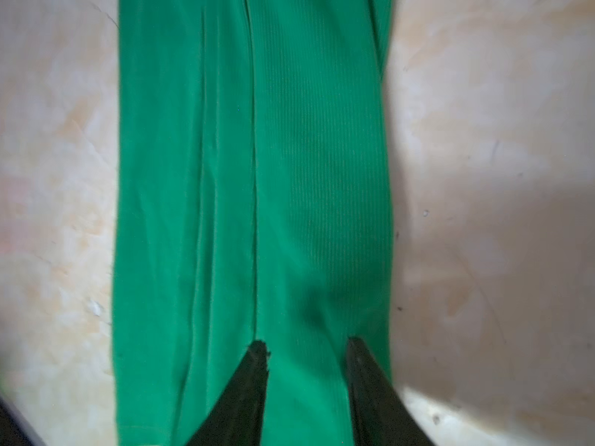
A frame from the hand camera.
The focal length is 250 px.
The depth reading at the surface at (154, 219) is 168 millimeters.
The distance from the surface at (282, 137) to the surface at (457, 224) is 83 millimeters.
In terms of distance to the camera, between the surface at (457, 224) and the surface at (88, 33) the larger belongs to the surface at (88, 33).
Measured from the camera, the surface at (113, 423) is 202 millimeters away.
